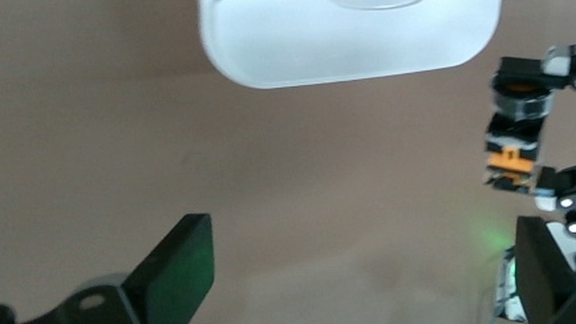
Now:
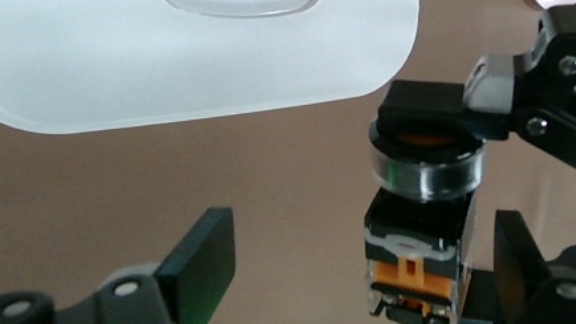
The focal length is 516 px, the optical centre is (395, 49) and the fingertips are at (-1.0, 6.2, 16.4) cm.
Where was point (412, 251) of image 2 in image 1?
[512, 145]
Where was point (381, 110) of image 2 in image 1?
[497, 75]
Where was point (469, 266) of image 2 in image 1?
[541, 160]
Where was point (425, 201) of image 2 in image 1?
[520, 119]
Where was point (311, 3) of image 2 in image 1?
out of view
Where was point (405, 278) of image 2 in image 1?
[506, 161]
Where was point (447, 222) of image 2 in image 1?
[532, 131]
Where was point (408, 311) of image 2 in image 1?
[506, 181]
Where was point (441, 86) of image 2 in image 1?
[529, 61]
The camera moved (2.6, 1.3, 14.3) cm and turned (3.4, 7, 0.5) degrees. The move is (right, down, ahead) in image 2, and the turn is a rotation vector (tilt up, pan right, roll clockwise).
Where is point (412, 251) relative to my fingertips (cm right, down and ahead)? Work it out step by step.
Match in image 1: (512, 145)
Lens distortion: small
With the camera's turn undone = (512, 145) rotated by (-3.4, -7, -0.5) degrees = (449, 174)
Disparity in y = 174 - 251 = -77 px
Pixels from centre = 174 - 49 = 125 px
Depth = (focal length * move down - pixels from centre * move ahead) / disparity = (516 * 1.3 - 125 * 14.3) / (-77) = (670.8 - 1787.5) / (-77) = -1116.7 / (-77) = 14.5 cm
Right of the camera = (x - centre x) * depth / focal length = (412 - 395) * 14.5 / 516 = 0.5 cm
Down from the camera = (y - centre y) * depth / focal length = (251 - 49) * 14.5 / 516 = 5.7 cm
Offset = (right, down, depth) - fingertips = (0.5, 5.7, 14.5) - (-1.0, 6.2, 16.4) = (1.5, -0.5, -1.9) cm
Between the fingers? yes
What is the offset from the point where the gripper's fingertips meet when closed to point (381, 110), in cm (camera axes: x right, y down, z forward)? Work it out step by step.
Match in image 1: (497, 75)
Lens distortion: small
With the camera's turn undone = (497, 75) rotated by (-3.4, -7, -0.5) degrees = (433, 105)
Disparity in x = 433 - 381 = 52 px
Pixels from centre = 433 - 395 = 38 px
Depth = (focal length * move right - pixels from centre * move ahead) / disparity = (516 * 2.6 - 38 * 14.3) / 52 = (1341.6 - 543.4) / 52 = 798.2 / 52 = 15.4 cm
Right of the camera = (x - centre x) * depth / focal length = (381 - 395) * 15.4 / 516 = -0.4 cm
Down from the camera = (y - centre y) * depth / focal length = (110 - 49) * 15.4 / 516 = 1.8 cm
Offset = (right, down, depth) - fingertips = (-0.4, 1.8, 15.4) - (-1.0, 6.2, 16.4) = (0.6, -4.4, -1.0) cm
Between the fingers? no
